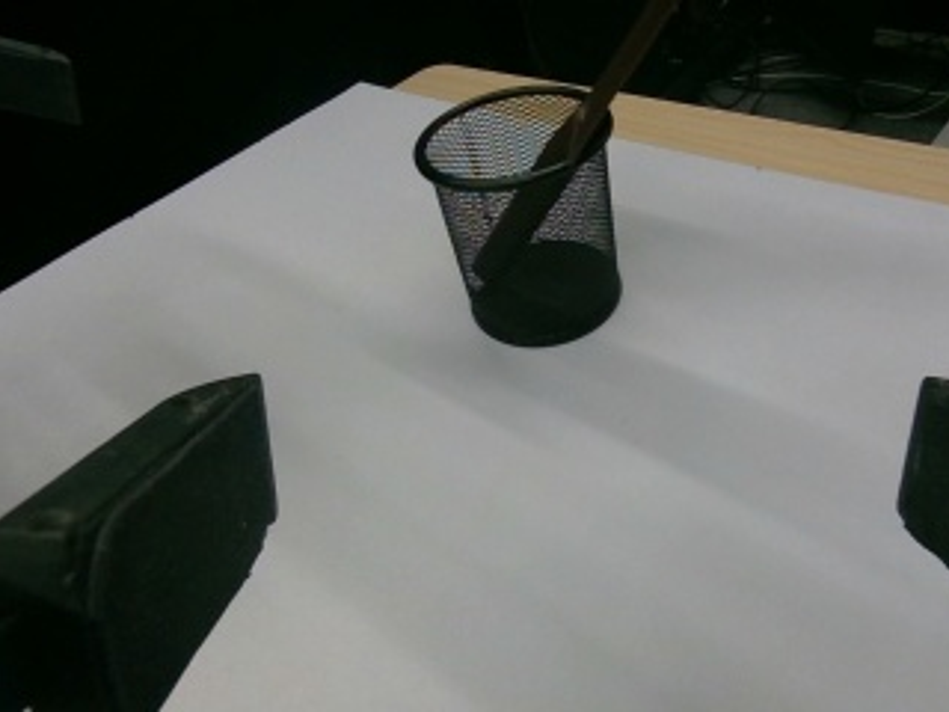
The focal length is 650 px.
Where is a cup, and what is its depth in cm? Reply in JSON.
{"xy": [535, 221], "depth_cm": 27.6}
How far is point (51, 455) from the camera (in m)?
0.34
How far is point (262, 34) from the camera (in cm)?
124.0
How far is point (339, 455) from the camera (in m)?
0.30
